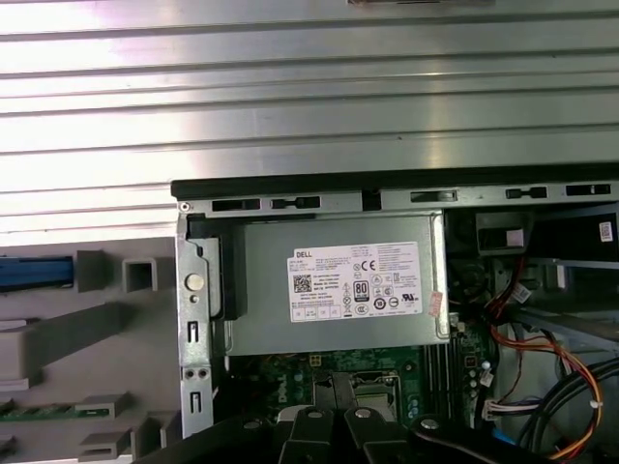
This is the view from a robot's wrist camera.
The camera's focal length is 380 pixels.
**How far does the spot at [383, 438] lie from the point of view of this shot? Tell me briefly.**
Approximately 100 mm.

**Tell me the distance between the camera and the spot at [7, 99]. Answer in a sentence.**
It's about 380 mm away.

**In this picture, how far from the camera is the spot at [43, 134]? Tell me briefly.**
Estimated at 379 mm.

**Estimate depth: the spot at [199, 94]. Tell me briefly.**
384 mm from the camera.

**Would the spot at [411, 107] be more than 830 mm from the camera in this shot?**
no

